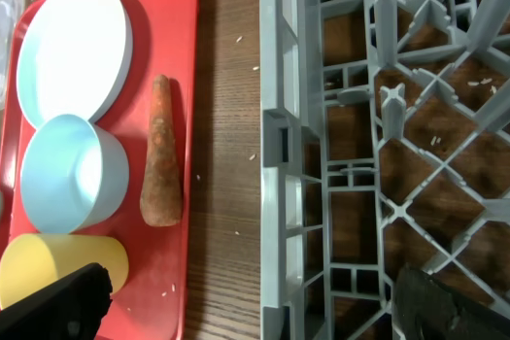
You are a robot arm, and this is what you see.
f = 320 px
Left or right of the gripper: the red tray @ (147, 314)? Use a full sentence.
In this image, the red tray @ (147, 314) sits on the gripper's left.
In which lateral direction, left or right, does the cup @ (32, 248) sit relative to the gripper? Use a full sentence.
Horizontally, the cup @ (32, 248) is offset from the gripper to the left.
how far till the fingertips are even with the red tray @ (147, 314)
Use a full sentence.
For the fingertips to be even with the red tray @ (147, 314), the arm must advance 5.4 in.
Estimate how much forward motion is left before the fingertips draw even with the cup @ (32, 248). Use a full sentence.
The fingertips would come level with the cup @ (32, 248) after a forward move of 5.6 in.
